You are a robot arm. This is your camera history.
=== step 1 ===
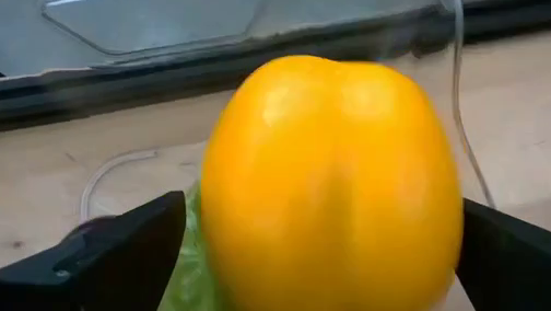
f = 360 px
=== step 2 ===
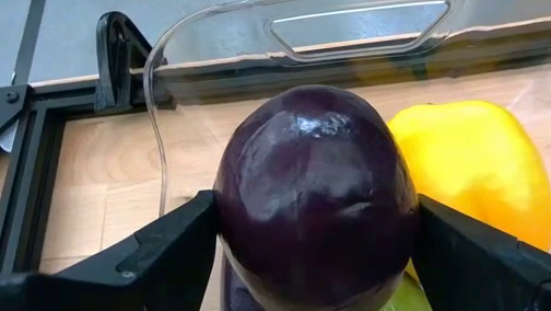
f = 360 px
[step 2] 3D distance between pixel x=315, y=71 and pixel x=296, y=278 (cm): 17.6
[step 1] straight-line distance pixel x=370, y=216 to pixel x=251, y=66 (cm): 15.0
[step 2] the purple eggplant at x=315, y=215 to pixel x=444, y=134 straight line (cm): 9.2
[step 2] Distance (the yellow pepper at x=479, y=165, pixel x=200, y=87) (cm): 18.5
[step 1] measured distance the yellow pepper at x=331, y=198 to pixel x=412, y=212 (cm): 1.8
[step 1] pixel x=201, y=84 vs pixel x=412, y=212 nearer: pixel x=412, y=212
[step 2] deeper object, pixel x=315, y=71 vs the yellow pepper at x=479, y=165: pixel x=315, y=71
